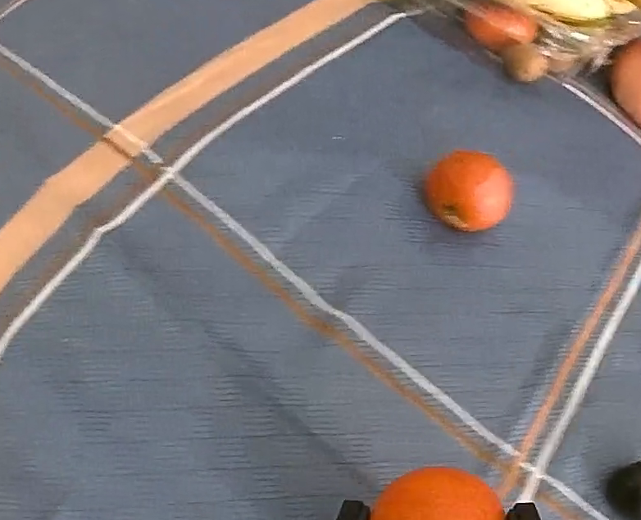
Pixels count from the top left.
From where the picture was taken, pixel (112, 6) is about 0.281 m away.
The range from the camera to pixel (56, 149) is 0.221 m.
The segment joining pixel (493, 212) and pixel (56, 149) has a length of 0.206 m.
